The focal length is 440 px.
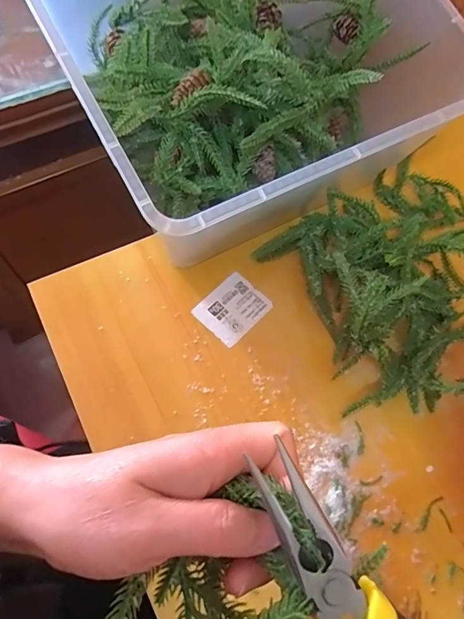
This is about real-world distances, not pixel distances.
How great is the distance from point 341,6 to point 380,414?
36.8cm

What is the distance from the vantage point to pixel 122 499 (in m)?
0.161

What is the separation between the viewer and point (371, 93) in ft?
1.328

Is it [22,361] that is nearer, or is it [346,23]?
[346,23]

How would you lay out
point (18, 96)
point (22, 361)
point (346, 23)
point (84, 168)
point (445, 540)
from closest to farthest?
point (445, 540)
point (346, 23)
point (18, 96)
point (84, 168)
point (22, 361)

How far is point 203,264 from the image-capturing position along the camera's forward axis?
16.15 inches

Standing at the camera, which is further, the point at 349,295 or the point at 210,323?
the point at 210,323

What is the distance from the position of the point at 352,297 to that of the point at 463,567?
0.211 meters

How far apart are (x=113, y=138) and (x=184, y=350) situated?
17.6 cm

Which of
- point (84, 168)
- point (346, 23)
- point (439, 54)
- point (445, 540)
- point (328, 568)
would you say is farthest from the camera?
point (84, 168)

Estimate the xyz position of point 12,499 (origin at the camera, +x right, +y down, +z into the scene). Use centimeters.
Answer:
(-8.7, 7.5, 17.5)

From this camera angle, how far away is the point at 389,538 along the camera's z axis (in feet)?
1.066

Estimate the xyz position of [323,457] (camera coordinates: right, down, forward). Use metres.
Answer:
(0.071, 0.116, 0.344)

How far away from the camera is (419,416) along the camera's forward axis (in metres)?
0.363

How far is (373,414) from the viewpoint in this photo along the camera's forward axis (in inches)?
14.18

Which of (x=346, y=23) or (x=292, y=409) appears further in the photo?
(x=346, y=23)

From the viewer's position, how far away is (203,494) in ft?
0.560

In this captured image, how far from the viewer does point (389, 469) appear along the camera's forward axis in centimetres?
34.3

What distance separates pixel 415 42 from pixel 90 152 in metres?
0.412

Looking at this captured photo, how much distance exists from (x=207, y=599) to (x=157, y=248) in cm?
29.6

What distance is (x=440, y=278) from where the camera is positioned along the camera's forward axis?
15.83 inches

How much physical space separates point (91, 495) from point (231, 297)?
255 mm

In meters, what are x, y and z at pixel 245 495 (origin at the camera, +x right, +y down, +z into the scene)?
(0.005, 0.073, 0.174)
